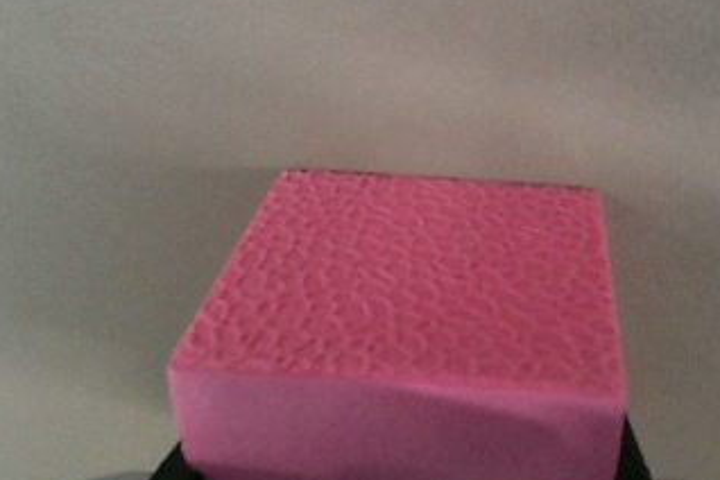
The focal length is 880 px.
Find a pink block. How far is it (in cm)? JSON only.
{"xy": [399, 392], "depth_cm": 11.2}
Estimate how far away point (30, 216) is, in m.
0.178
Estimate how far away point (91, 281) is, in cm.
18.3
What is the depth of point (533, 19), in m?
0.152
